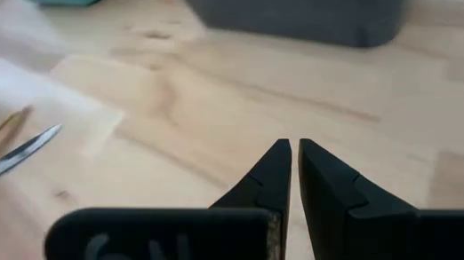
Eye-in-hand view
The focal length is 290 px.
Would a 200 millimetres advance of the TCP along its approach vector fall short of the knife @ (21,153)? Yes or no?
no
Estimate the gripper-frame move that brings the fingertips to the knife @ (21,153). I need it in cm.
left by 21.8 centimetres, down by 7.0 centimetres, forward by 11.2 centimetres
